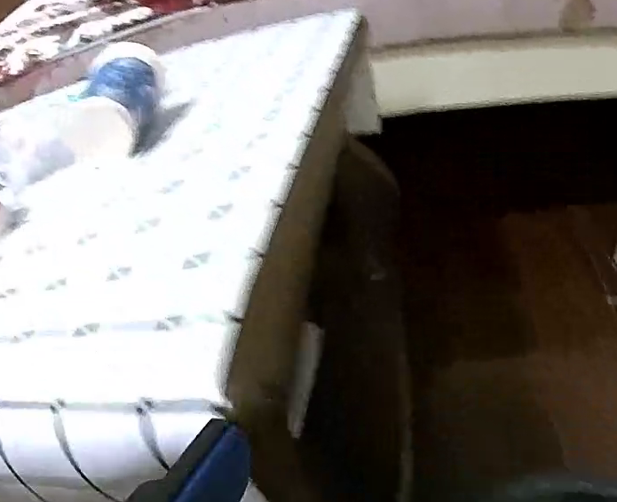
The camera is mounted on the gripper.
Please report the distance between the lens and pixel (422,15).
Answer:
635 mm
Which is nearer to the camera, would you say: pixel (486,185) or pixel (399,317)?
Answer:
pixel (399,317)
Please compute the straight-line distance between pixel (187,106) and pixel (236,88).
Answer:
43 mm
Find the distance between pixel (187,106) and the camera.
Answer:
438 mm
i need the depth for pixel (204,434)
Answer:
109 mm
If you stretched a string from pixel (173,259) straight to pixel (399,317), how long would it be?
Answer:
471 mm
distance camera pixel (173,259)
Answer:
251 mm
